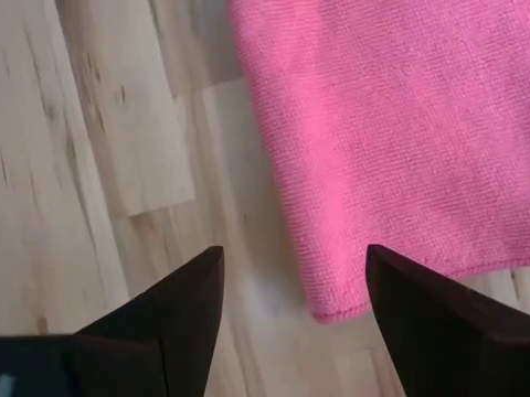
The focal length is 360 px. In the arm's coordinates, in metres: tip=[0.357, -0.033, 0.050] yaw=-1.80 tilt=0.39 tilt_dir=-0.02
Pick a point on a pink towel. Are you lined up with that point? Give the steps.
Pink towel: pixel (428, 111)
Where the gripper would land: (297, 245)
Offset right in the image: about 0.060 m
Offset up in the image: about 0.060 m
Image right, in the arm's axes = (cos(yaw), sin(yaw)) = (cos(-1.80), sin(-1.80)) = (-0.227, -0.974)
Image up, in the arm's axes = (-sin(yaw), cos(yaw)) = (0.974, -0.227)
Move = offset right * image right + offset up * image up = 0.060 * (-0.227, -0.974) + 0.060 * (0.974, -0.227) = (0.045, -0.072) m
Goal = tip + move = (0.357, -0.033) + (0.045, -0.072) = (0.402, -0.105) m
Length of the move = sqrt(0.045^2 + (-0.072)^2) = 0.085 m
Lined up (within 0.02 m)? 0.085 >= 0.02, so no
